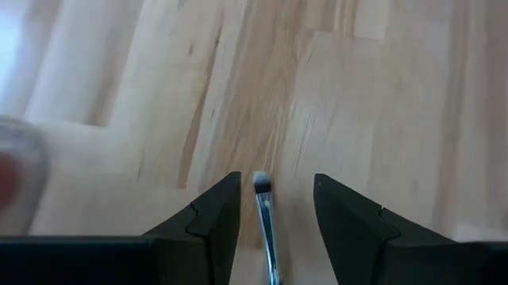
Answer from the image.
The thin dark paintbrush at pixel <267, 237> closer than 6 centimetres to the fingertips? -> yes
